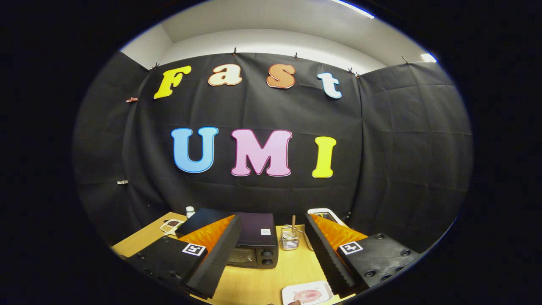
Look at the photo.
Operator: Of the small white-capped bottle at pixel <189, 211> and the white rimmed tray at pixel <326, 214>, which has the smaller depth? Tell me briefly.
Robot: The closer one is the small white-capped bottle.
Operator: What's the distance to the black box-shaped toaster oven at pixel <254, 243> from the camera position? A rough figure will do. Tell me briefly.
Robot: Maybe 13 inches.
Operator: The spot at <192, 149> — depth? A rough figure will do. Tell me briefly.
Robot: I'd estimate 30 inches.
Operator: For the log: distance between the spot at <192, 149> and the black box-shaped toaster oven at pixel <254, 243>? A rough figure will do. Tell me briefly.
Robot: Around 28 inches.
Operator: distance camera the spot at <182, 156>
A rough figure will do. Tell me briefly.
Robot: The camera is 30 inches from the spot at <182, 156>.
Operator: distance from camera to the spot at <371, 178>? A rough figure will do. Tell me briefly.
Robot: I'd say 34 inches.
